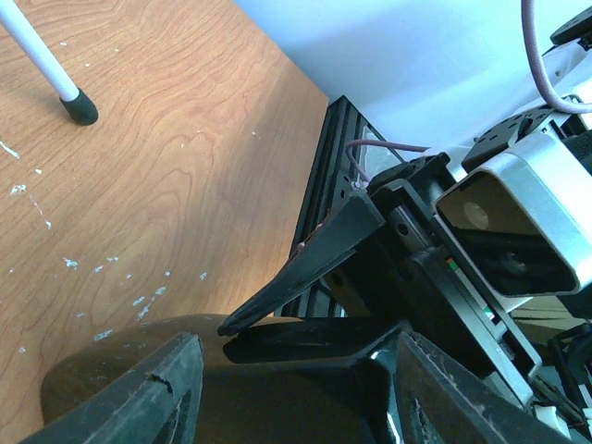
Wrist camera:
Operator: Check if the surface at column 146, row 320 is closer to camera than the metronome @ column 277, row 388. (Y/N)
Robot: N
Operator: how far is the surface at column 270, row 163 from the metronome @ column 277, row 388 in real life
Robot: 35.0 centimetres
Operator: Need depth of the surface at column 129, row 95 from the camera.
Robot: 33.2 centimetres
Operator: depth of the surface at column 279, row 53
Robot: 57.2 centimetres
Operator: At what distance from the camera does the surface at column 178, row 86 appear?
Robot: 38.1 centimetres
